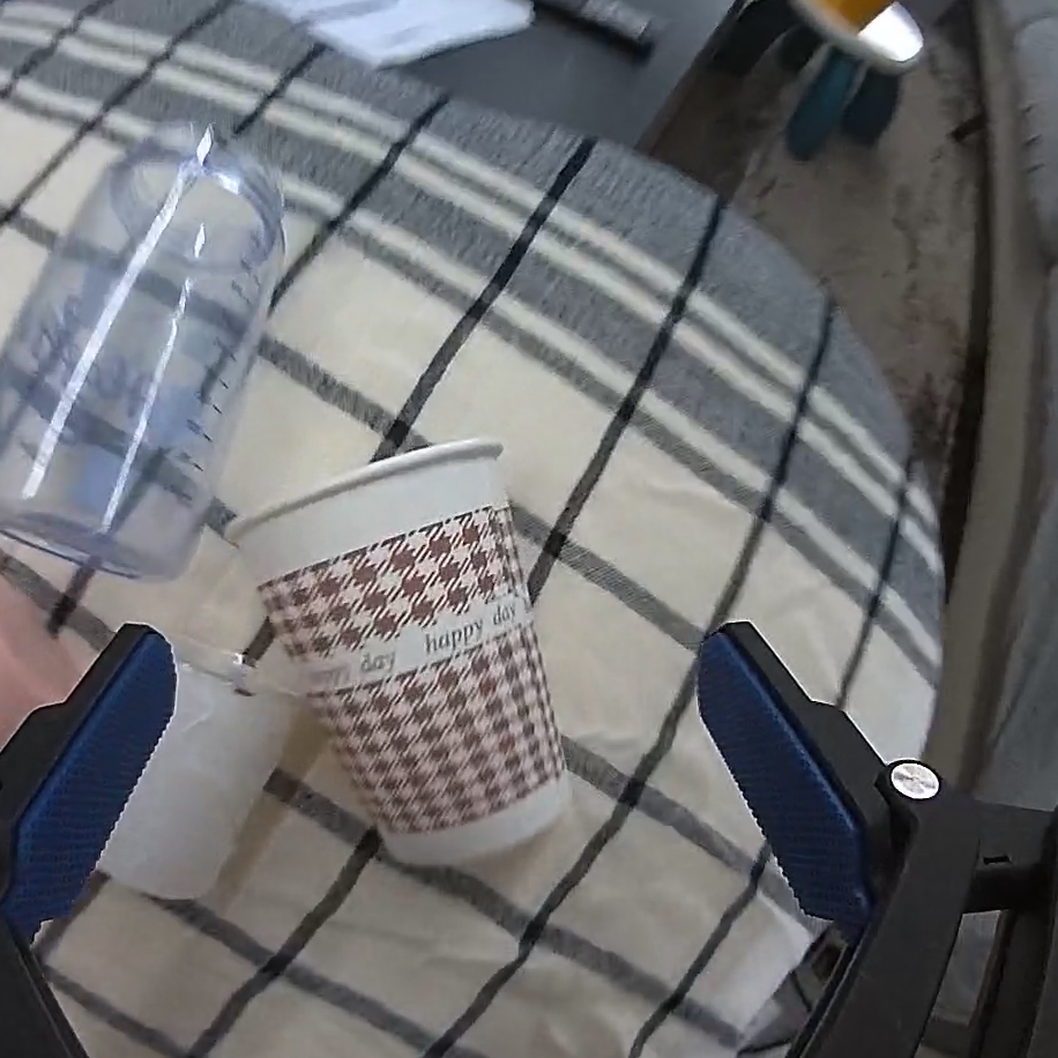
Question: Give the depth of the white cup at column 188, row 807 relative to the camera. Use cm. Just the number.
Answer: 14.8

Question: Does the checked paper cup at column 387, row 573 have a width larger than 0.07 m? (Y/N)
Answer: N

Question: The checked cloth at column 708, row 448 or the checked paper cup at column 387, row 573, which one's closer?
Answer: checked paper cup

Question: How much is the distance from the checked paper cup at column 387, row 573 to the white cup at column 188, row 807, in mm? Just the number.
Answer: 79

